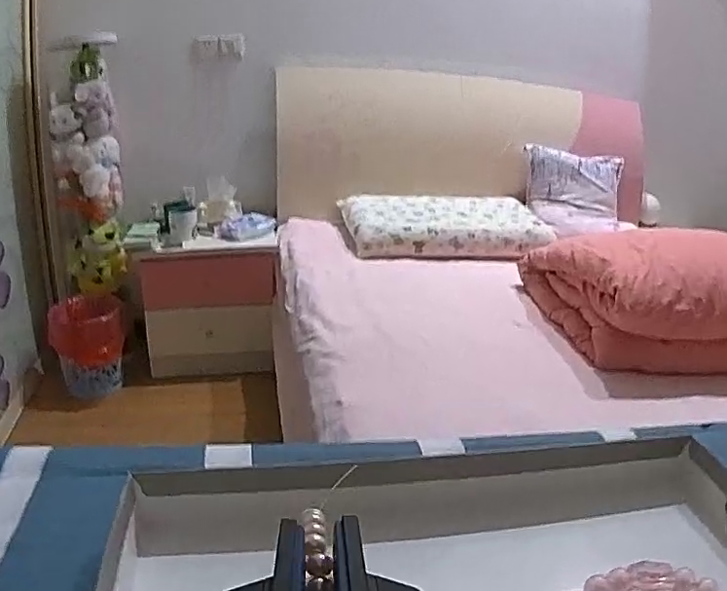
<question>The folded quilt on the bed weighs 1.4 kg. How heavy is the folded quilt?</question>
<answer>1.4 kg</answer>
<question>Estimate how far from the lens the spot at x=17, y=285 is. I need it in metres.</question>
<answer>1.75 m</answer>
<question>For this image, determine the depth of the shallow white rectangular tray at x=515, y=522. I need it in metres.</question>
<answer>0.29 m</answer>
<question>Who's farther from the camera here, the spot at x=203, y=440 or the spot at x=177, y=491?</question>
<answer>the spot at x=203, y=440</answer>
<question>Would you say the pink-sheeted bed at x=467, y=337 sits under 0.7 m away from the camera?</question>
<answer>no</answer>
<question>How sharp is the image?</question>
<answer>The image is somewhat soft and grainy, with fine details smeared.</answer>
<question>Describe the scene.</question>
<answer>A dark gripper holds a strand of round beads over a shallow white tray on a blue and white striped cloth. Behind it is a bedroom with a large bed, a nightstand, and a wastebasket on a wood-toned floor. Plush toys are stacked in the corner by the wall.</answer>
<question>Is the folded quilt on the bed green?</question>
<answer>No, the folded quilt is coral pink.</answer>
